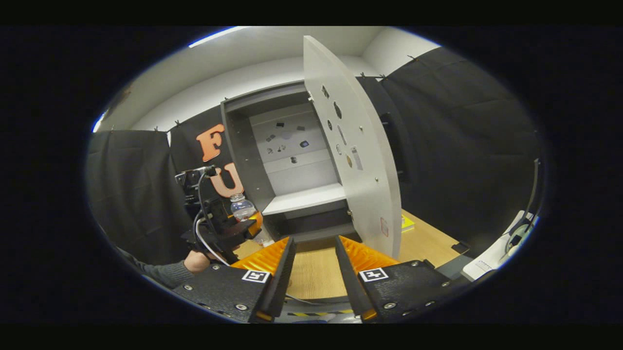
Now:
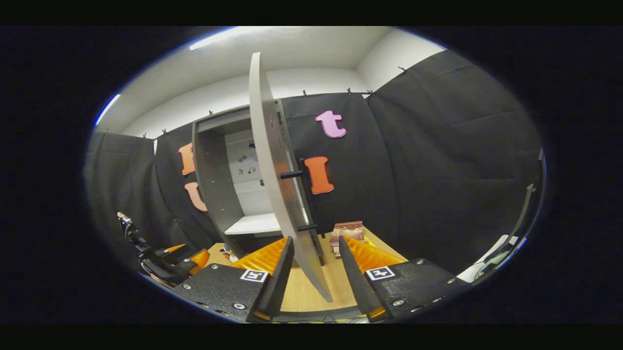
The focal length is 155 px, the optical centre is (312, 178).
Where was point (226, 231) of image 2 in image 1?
[263, 212]
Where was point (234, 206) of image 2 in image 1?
[266, 186]
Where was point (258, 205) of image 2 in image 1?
[290, 184]
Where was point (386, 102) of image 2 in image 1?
[400, 85]
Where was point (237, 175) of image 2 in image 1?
[267, 154]
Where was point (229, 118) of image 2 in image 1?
[260, 98]
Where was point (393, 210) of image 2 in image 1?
[415, 186]
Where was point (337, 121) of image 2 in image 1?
hidden
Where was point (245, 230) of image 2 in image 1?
[283, 207]
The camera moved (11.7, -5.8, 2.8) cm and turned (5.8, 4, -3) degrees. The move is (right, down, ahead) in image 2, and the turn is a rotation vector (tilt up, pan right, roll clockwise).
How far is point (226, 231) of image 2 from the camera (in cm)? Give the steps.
Same point in image 1: (263, 212)
Lens distortion: too large to triangulate
Depth ≈ 60.2 cm
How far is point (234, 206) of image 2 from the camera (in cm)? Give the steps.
Same point in image 1: (266, 186)
Lens distortion: too large to triangulate
Depth ≈ 80.4 cm
